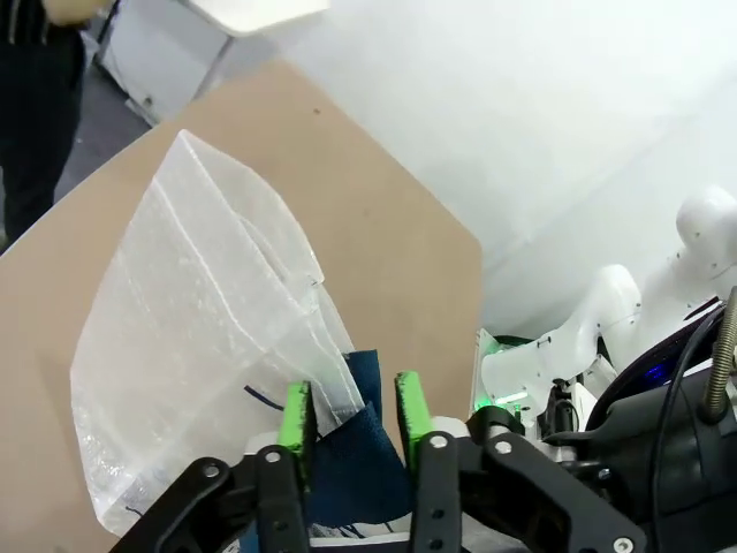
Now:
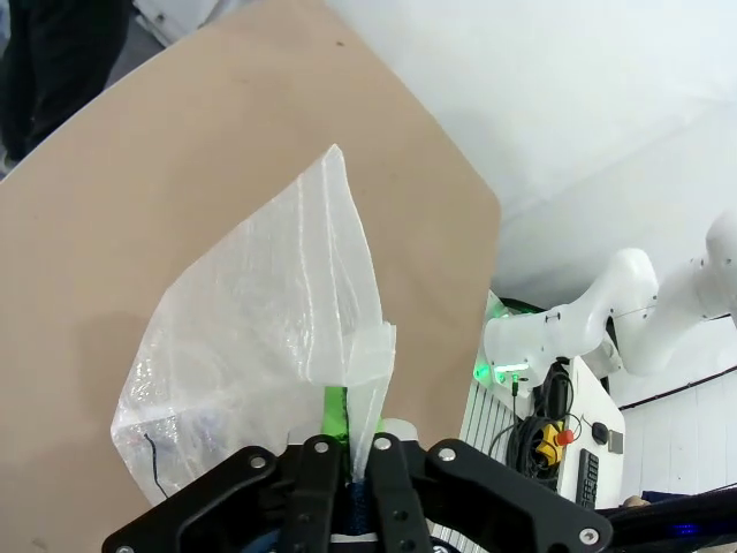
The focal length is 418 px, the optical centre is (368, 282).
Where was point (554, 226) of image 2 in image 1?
[539, 264]
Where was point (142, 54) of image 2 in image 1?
[131, 135]
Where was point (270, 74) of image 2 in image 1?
[257, 139]
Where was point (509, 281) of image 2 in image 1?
[504, 325]
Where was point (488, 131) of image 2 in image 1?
[464, 181]
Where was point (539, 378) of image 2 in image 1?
[541, 405]
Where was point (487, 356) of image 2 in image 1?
[487, 390]
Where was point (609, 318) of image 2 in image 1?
[599, 335]
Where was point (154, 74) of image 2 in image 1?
[158, 140]
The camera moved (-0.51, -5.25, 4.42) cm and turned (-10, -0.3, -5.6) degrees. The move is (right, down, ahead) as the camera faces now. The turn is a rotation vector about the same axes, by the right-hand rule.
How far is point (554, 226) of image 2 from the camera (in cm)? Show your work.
Match in image 1: (539, 264)
Lens distortion: too large to triangulate
Estimated depth ≈ 127.3 cm
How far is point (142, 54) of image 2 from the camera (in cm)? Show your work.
Match in image 1: (131, 135)
Lens distortion: too large to triangulate
Estimated depth ≈ 119.0 cm
